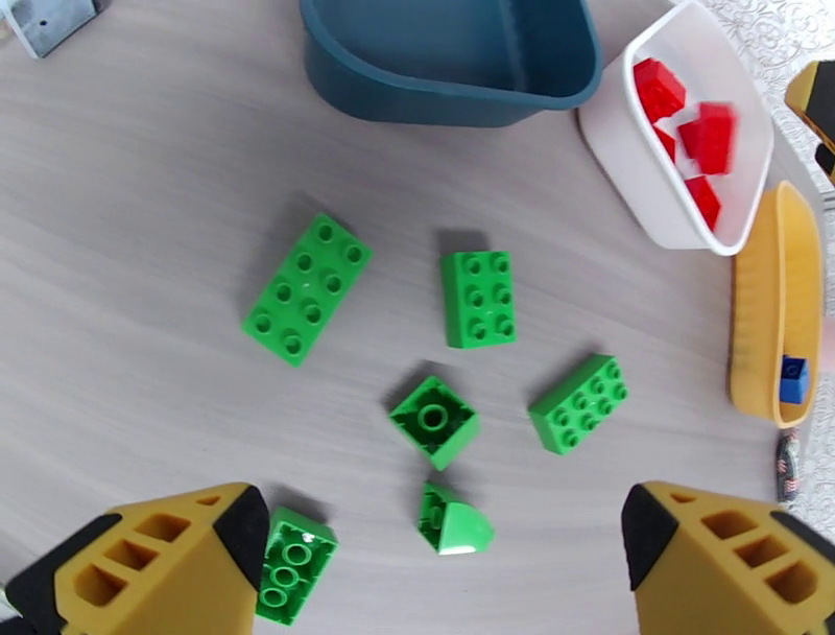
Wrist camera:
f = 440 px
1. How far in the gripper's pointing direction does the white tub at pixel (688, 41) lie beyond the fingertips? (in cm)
31.4
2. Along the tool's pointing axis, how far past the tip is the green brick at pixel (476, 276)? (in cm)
14.2
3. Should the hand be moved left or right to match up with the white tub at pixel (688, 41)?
right
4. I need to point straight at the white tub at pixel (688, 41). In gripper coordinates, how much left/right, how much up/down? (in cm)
24.0 to the right and 17.0 up
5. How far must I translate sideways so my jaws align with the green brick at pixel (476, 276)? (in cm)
2.1 to the right
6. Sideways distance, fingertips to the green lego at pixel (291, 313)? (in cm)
6.2 to the left
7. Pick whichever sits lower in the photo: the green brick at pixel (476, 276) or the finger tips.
the finger tips
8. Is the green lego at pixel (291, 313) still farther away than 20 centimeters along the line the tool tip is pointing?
no
